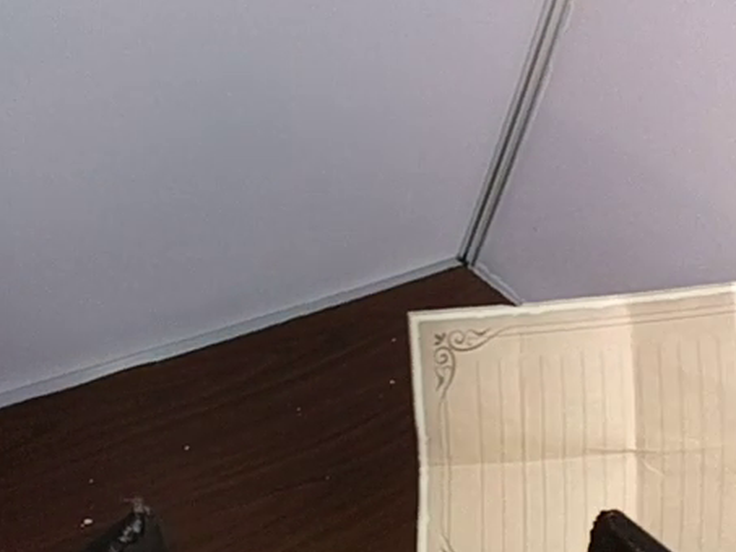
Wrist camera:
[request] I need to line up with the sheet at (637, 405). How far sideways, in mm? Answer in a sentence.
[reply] For the fingers to line up with the sheet at (637, 405), the hand should shift 140 millimeters right.
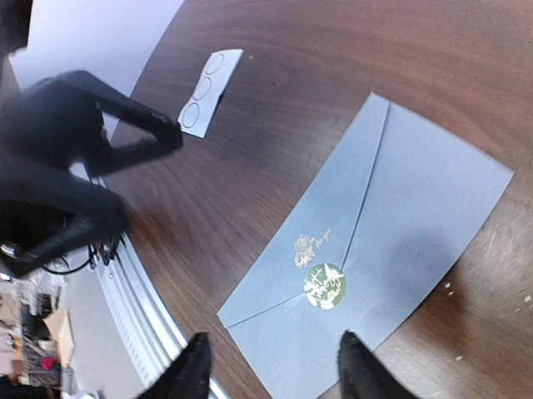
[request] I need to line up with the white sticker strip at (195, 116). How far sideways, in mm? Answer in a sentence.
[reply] For the fingers to line up with the white sticker strip at (195, 116), the hand should shift 92 millimeters left.
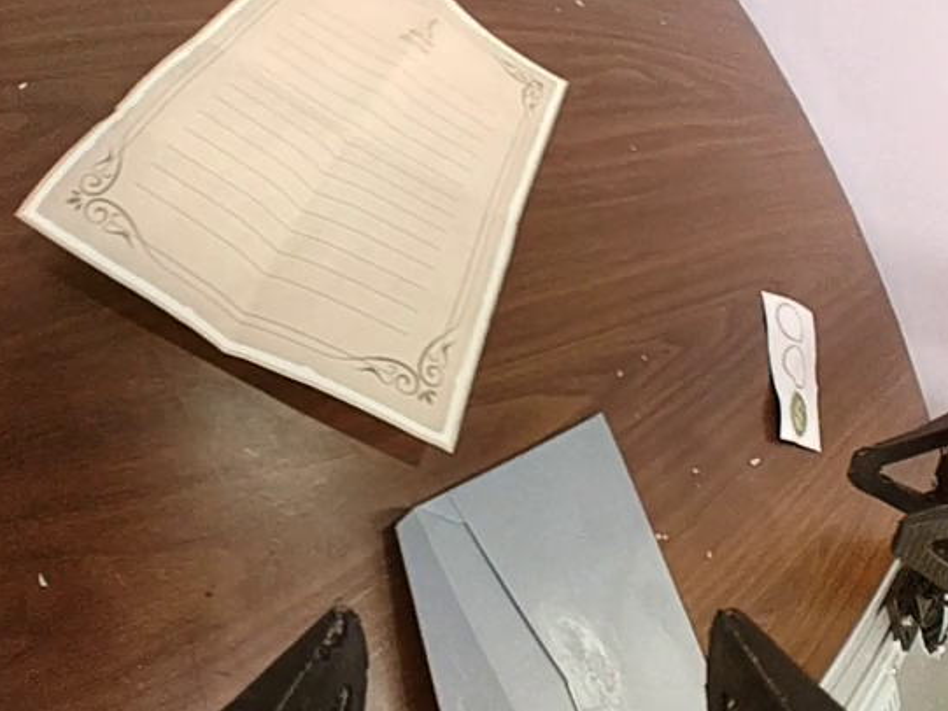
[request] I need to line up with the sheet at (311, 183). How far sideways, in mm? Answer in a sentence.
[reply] For the fingers to line up with the sheet at (311, 183), the hand should shift 99 millimeters left.
